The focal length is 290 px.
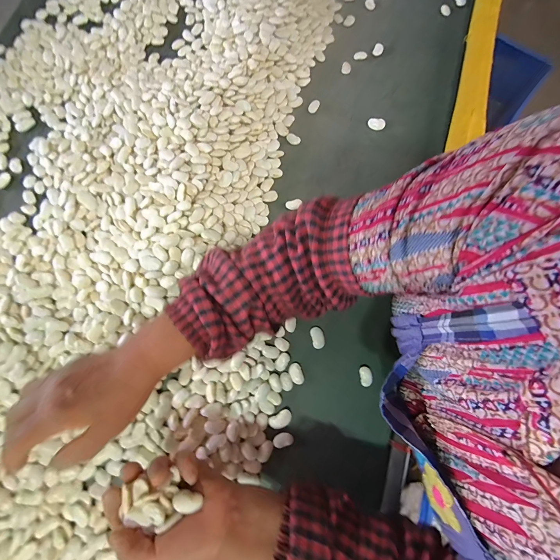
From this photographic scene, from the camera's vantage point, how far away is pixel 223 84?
454mm

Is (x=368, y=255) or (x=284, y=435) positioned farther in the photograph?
(x=284, y=435)

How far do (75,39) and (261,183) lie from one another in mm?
437

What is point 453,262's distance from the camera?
0.594 ft

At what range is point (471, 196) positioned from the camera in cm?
16.3

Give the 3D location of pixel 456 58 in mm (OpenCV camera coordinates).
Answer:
(308, -386, 501)

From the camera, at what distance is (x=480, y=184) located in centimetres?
16.0

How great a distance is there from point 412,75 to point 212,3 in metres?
0.397

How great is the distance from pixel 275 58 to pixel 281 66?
0.019 m

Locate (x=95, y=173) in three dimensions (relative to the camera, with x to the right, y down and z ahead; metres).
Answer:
(-0.280, -0.162, 0.437)

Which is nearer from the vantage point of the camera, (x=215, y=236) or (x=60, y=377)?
(x=60, y=377)

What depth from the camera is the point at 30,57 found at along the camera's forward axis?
1.625 ft

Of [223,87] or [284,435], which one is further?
[223,87]

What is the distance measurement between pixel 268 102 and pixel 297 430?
1.635 ft

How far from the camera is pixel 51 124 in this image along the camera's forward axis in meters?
0.471

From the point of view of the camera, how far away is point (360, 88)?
0.500 meters

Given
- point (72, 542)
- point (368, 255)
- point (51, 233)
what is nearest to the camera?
point (368, 255)

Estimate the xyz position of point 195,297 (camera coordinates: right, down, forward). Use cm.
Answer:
(-7.6, 1.5, 25.8)

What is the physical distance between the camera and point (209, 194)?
0.408 metres

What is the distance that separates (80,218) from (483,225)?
0.482 meters

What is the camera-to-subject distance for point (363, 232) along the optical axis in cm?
22.9

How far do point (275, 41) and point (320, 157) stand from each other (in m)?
0.221

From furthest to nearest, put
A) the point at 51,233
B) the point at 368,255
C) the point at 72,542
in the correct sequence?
1. the point at 51,233
2. the point at 72,542
3. the point at 368,255
